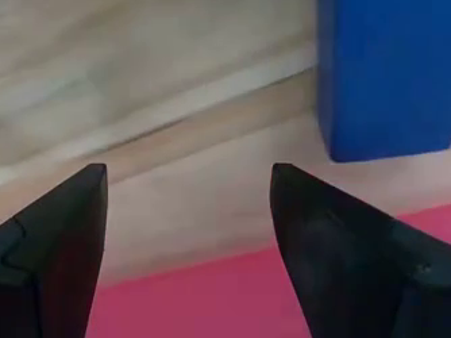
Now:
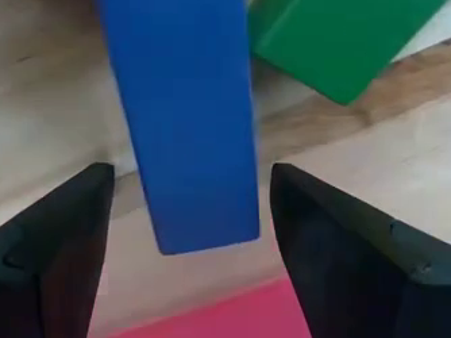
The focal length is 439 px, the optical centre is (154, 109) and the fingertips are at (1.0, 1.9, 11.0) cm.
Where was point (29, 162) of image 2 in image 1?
[189, 57]
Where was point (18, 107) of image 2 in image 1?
out of view
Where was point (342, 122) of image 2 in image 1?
out of view
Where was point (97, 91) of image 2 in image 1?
out of view
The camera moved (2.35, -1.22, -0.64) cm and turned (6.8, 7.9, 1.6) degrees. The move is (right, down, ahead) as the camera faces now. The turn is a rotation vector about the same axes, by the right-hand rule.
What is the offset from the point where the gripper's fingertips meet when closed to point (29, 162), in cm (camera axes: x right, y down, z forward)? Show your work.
In image 1: (189, 57)
Lens distortion: small
With the camera's turn undone = (189, 57) rotated by (-6.8, -7.9, -1.6) degrees = (128, 109)
Disparity in x = 128 − 29 = 99 px
Pixels from centre = 128 − 154 = -26 px
Depth = (focal length × move right − pixels from centre × move ahead) / disparity = (439 × 2.35 − (-26) × (-0.64)) / 99 = (1031.65 − 16.64) / 99 = 1015.01 / 99 = 10.3 cm
Right of the camera = (x − centre x) × depth / focal length = (29 − 154) × 10.3 / 439 = -2.9 cm
Down from the camera = (y − centre y) × depth / focal length = (162 − 109) × 10.3 / 439 = 1.2 cm
Offset = (right, down, depth) − fingertips = (-2.9, 1.2, 10.3) − (1.0, 1.9, 11.0) = (-3.9, -0.7, -0.7) cm
Would closing now pinch that exact spot? maybe
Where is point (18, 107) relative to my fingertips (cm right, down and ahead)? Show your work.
In image 1: out of view, so can't triangulate
Depth ≈ 9.3 cm
Right of the camera = (x − centre x) × depth / focal length = (18 − 154) × 9.3 / 439 = -2.9 cm
Down from the camera = (y − centre y) × depth / focal length = (107 − 109) × 9.3 / 439 = 0.0 cm
Offset = (right, down, depth) − fingertips = (-2.9, 0.0, 9.3) − (1.0, 1.9, 11.0) = (-3.9, -1.9, -1.7) cm
Would closing now pinch that exact spot? no
